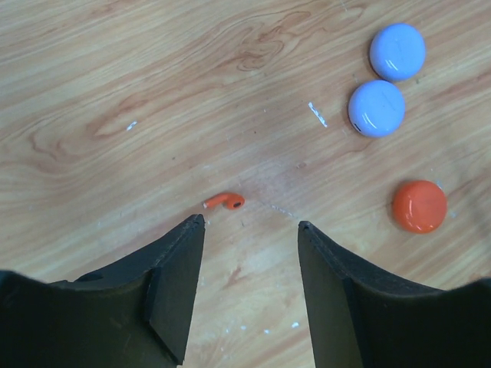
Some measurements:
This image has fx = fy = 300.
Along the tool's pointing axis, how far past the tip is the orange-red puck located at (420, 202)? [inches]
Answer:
approx. 3.1in
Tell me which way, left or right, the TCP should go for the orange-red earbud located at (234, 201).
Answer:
left
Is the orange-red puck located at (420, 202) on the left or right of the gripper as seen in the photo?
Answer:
right
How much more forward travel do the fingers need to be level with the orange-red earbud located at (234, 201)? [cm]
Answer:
approx. 6.7cm
